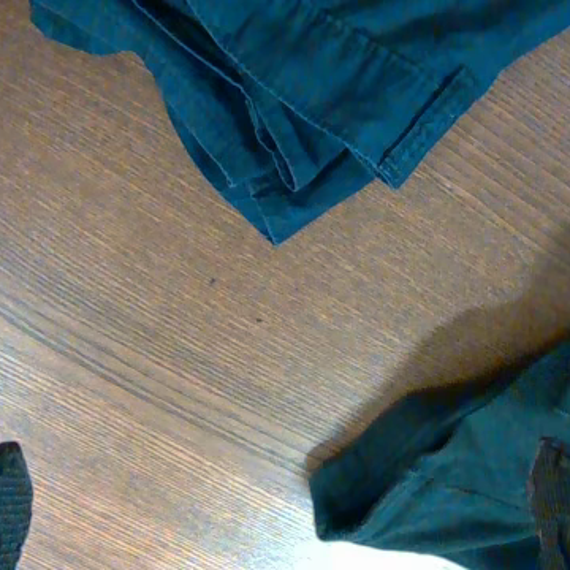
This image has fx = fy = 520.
Expressed in the hand's own frame, the displacement to the navy cloth at pixel (319,87) is 15 mm right, 53 mm up and 150 mm forward.
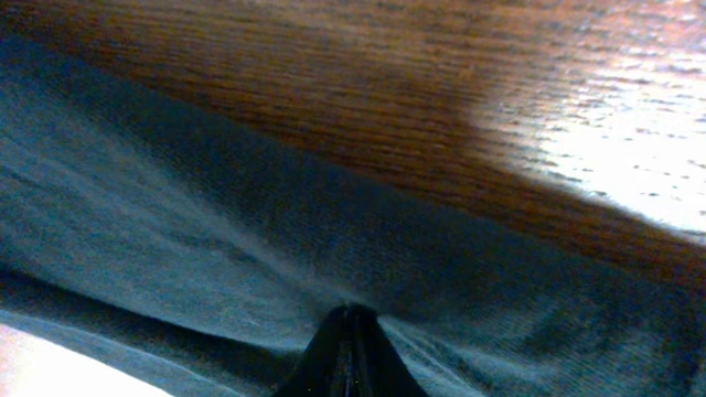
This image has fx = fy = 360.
Expressed in the hand's own frame, the displacement to the navy cloth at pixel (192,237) is 40 mm left, 24 mm up and 7 mm forward.
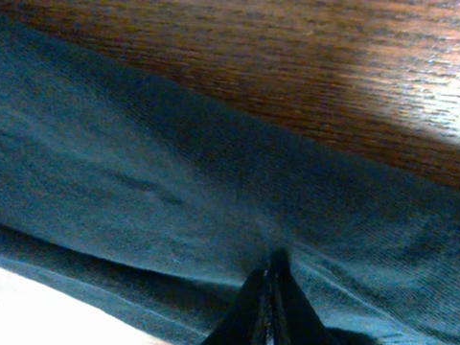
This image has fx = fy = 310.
Expressed in the hand's own frame, the displacement to the navy cloth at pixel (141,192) is 38 mm left, 27 mm up and 9 mm forward.
